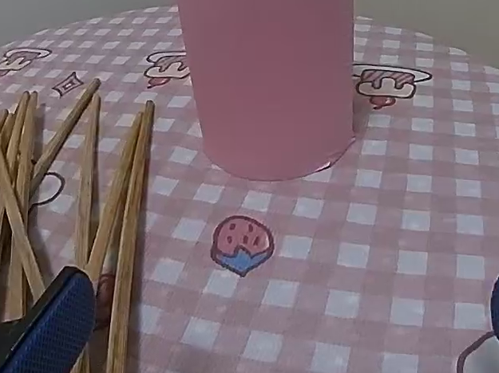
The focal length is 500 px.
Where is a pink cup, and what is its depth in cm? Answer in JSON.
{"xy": [266, 54], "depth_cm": 19.8}
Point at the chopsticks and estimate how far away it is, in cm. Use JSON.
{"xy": [102, 253], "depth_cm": 19.8}
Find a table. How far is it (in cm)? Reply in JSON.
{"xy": [374, 333], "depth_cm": 16.6}
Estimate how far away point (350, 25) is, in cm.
21.8
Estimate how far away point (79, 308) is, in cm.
10.4
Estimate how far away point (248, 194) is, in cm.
23.0
